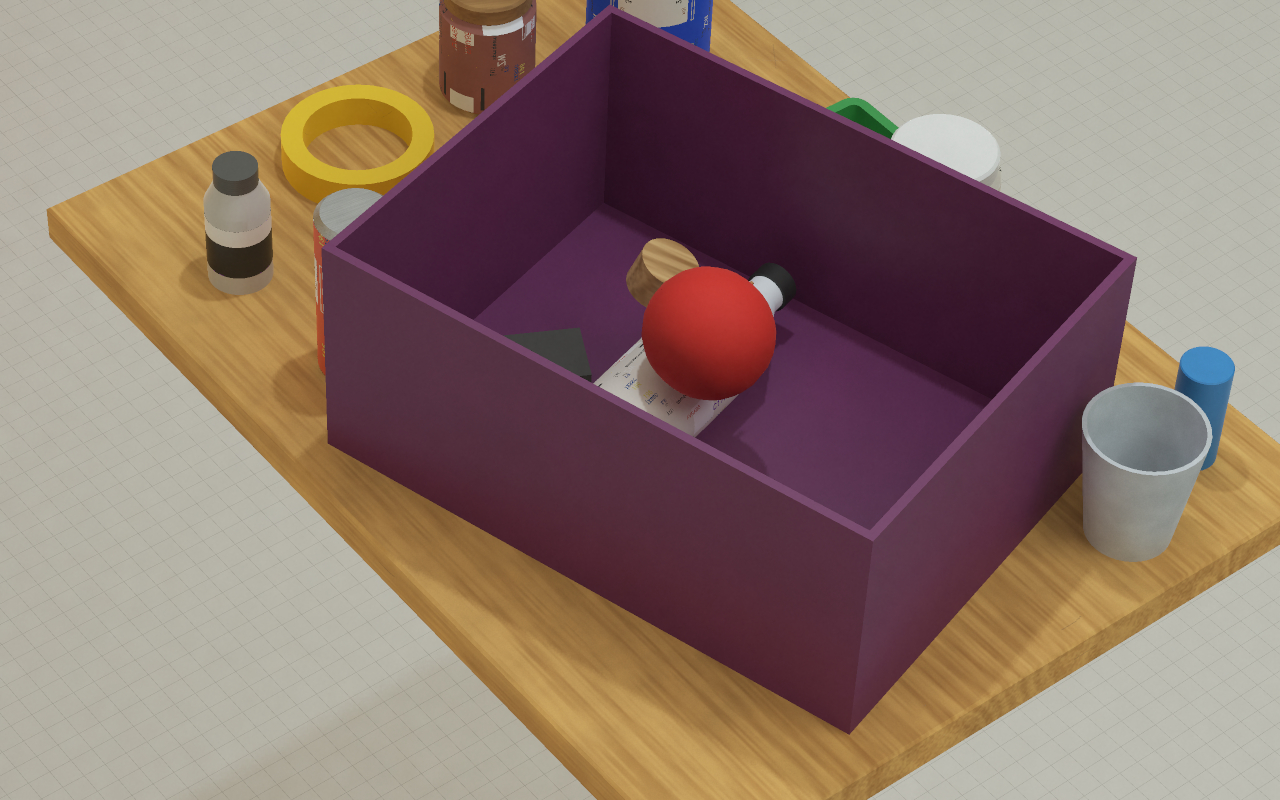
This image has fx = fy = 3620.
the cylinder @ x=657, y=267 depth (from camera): 2.31 m
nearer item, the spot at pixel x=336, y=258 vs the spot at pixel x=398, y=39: the spot at pixel x=336, y=258
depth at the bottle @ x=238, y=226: 2.38 m
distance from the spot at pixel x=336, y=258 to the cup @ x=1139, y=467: 0.53 m
